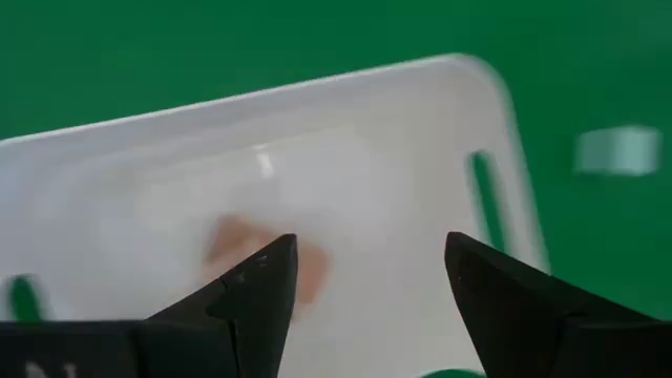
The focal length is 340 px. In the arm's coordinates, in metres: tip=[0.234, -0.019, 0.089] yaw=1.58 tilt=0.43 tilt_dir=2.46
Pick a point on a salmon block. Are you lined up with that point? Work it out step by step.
Salmon block: pixel (233, 245)
Spot straight below the gripper: (310, 221)
Gap right in the image: about -0.043 m
Gap up in the image: about -0.013 m
Image right, in the arm's axes = (cos(yaw), sin(yaw)) = (cos(1.58), sin(1.58)) = (-0.009, 1.000)
Image up, in the arm's axes = (-sin(yaw), cos(yaw)) = (-1.000, -0.009)
Move = gap right * image right + gap up * image up = -0.043 * (-0.009, 1.000) + (-0.013) * (-1.000, -0.009) = (0.013, -0.043) m
Goal = tip + move = (0.234, -0.019) + (0.013, -0.043) = (0.247, -0.062) m
Distance to move = sqrt(0.013^2 + (-0.043)^2) = 0.045 m
Lined up (within 0.02 m)? 0.045 >= 0.02, so no
